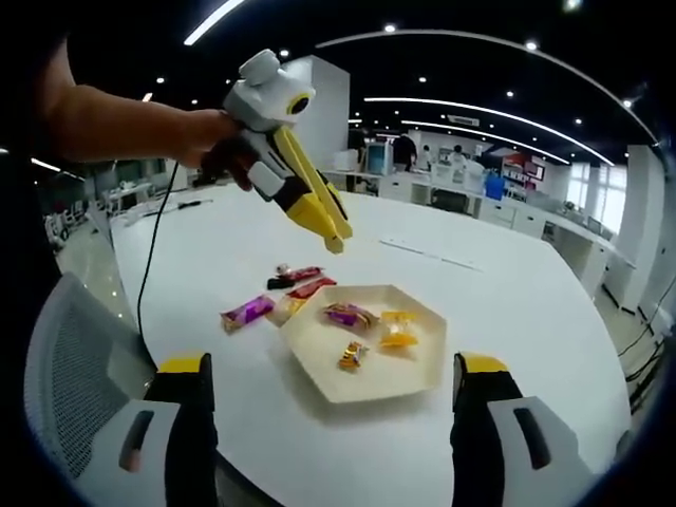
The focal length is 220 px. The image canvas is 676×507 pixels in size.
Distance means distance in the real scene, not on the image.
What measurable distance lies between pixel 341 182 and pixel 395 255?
2772 millimetres

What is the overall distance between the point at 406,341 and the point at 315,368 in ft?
0.380

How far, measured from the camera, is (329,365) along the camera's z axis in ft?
0.803

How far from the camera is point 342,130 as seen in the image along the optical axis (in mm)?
3059

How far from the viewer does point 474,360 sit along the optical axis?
0.085m

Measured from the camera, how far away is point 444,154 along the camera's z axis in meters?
5.174

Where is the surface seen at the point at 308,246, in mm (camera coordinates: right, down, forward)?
(-68, -29, 566)

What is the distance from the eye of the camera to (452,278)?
0.446m

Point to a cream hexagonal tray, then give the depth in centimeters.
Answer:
(363,364), 24.6 centimeters

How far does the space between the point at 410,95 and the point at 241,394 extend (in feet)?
18.152

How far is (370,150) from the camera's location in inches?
94.76

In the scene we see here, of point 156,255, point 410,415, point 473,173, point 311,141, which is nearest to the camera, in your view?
point 410,415

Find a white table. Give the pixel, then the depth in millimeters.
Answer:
(507, 306), 343 millimeters

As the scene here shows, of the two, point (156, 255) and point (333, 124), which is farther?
point (333, 124)

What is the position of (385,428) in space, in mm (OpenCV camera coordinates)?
(50, 171, 172)

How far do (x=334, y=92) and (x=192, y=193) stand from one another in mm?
2503

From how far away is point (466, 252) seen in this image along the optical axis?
570 mm

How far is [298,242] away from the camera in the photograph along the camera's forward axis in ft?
1.942

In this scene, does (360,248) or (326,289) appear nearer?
(326,289)
